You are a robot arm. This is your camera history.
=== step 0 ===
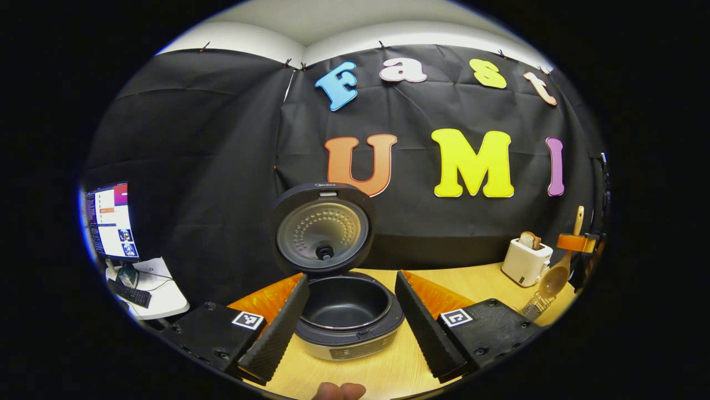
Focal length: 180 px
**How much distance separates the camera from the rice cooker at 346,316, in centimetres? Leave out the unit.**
33.9

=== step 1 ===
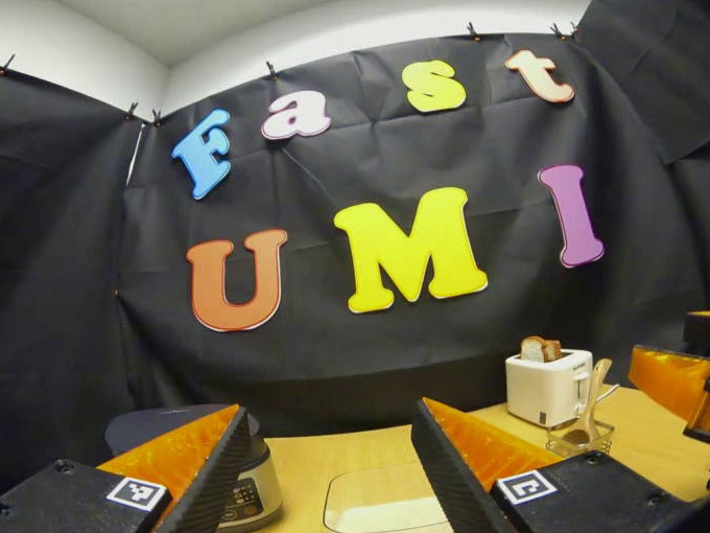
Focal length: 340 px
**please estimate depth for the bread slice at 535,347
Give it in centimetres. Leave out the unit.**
56.4

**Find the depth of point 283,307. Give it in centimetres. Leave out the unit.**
78.3

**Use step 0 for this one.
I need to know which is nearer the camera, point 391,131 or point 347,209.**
point 347,209

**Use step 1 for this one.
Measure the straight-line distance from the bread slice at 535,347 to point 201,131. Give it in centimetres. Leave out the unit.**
121.8

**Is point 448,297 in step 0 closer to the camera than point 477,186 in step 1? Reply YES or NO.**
YES

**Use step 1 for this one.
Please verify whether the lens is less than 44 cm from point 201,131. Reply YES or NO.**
NO

